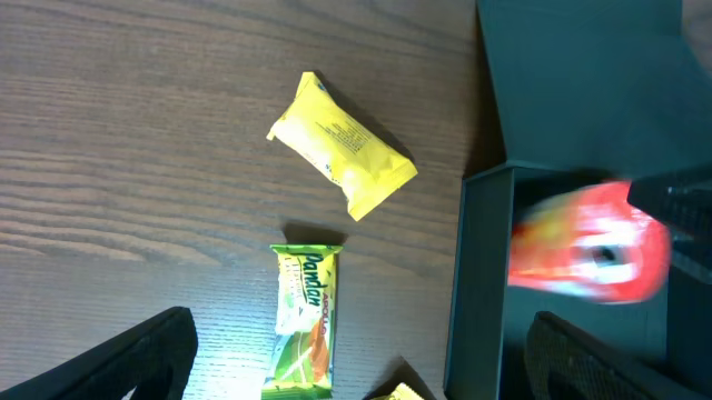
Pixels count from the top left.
The green packet near (300, 376) is the target; the vertical direction the yellow Apollo packet near (315, 128) needs to travel in the image is down.
To avoid the green packet near (300, 376), the gripper should sidestep right.
Compared with the jaws, the yellow Apollo packet near (315, 128) is further to the left in the image.
